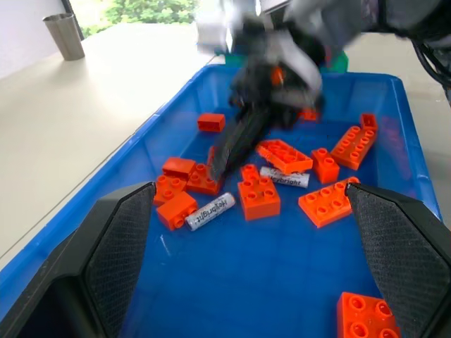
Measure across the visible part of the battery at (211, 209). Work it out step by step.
Real size ≈ 4.5 cm
Edge pixels: (188, 225), (233, 196)
Apparent size = √((233 - 188)² + (225 - 196)²) = 54 px
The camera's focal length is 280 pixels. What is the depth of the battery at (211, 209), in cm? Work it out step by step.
Depth = focal length · real size / apparent size = 280 · 4.5 / 54 = 23.3 cm
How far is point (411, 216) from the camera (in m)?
0.071
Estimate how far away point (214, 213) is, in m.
0.233
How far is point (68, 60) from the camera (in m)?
0.624
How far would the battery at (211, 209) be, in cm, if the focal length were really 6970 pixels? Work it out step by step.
Depth = focal length · real size / apparent size = 6970 · 4.5 / 54 = 580.8 cm
